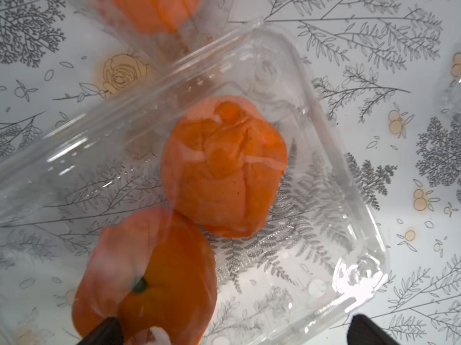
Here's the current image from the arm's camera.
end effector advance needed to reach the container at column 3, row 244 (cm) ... 5.8
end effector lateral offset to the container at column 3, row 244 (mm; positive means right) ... -148
